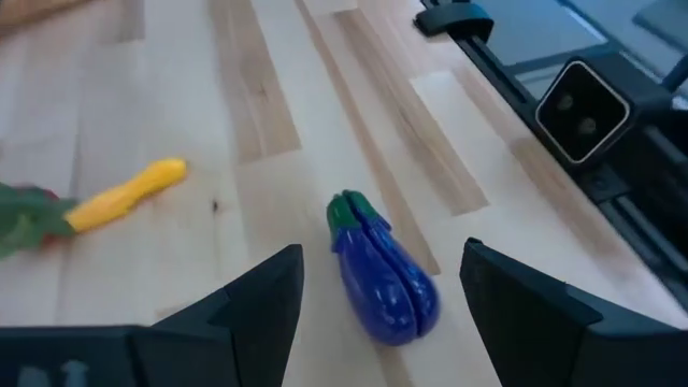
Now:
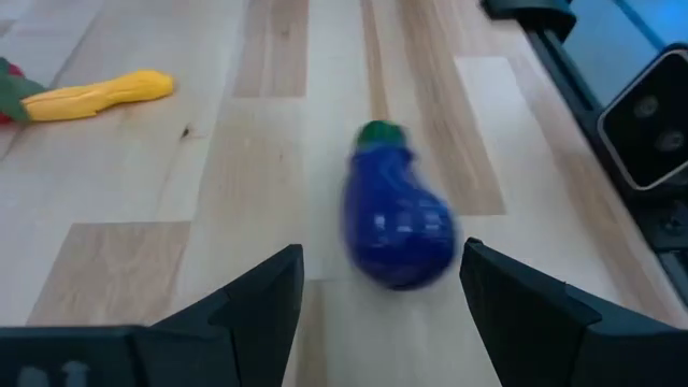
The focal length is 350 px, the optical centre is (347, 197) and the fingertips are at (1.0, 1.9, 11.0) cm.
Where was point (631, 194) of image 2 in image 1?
[571, 166]
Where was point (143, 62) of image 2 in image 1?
[148, 153]
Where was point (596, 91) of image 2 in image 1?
[525, 86]
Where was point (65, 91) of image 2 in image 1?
[100, 198]
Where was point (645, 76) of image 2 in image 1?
[560, 80]
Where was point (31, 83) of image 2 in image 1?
[64, 200]
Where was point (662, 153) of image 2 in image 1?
[584, 135]
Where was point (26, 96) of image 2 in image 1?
[65, 212]
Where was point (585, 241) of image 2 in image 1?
[549, 211]
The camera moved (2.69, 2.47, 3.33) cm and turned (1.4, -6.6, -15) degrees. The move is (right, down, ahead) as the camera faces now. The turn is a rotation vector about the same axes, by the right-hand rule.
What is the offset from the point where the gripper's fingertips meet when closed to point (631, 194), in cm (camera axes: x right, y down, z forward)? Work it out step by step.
In image 1: (571, 166)
Lens distortion: small
Without the rotation = (571, 166) rotated by (-1.4, 6.6, 15) degrees = (632, 242)
Shift in y = 242 − 194 = 48 px
Pixels from centre = 242 − 197 = 45 px
Depth = (focal length × move down − pixels from centre × move ahead) ÷ shift = (350 × 2.47 − 45 × 3.33) ÷ 48 = (864.5 − 149.85) ÷ 48 = 714.65 ÷ 48 = 14.9 cm
Right of the camera ≈ 12.3 cm
Down from the camera ≈ -0.1 cm
Offset = (right, down, depth) − fingertips = (12.3, -0.1, 14.9) − (1.0, 1.9, 11.0) = (11.3, -2.0, 3.9) cm
Between the fingers? no
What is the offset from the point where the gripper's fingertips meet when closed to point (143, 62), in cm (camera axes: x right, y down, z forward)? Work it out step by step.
In image 1: (148, 153)
Lens distortion: small
Without the rotation = (148, 153) rotated by (-1.4, 6.6, 15) degrees = (214, 122)
Shift in x = 214 − 143 = 71 px
Pixels from centre = 214 − 347 = -133 px
Depth = (focal length × move right − pixels from centre × move ahead) ÷ shift = (350 × 2.69 − (-133) × 3.33) ÷ 71 = (941.5 − (-442.89)) ÷ 71 = 1384.39 ÷ 71 = 19.5 cm
Right of the camera ≈ -11.6 cm
Down from the camera ≈ -7.6 cm
Offset = (right, down, depth) − fingertips = (-11.6, -7.6, 19.5) − (1.0, 1.9, 11.0) = (-12.6, -9.5, 8.5) cm
Between the fingers? no
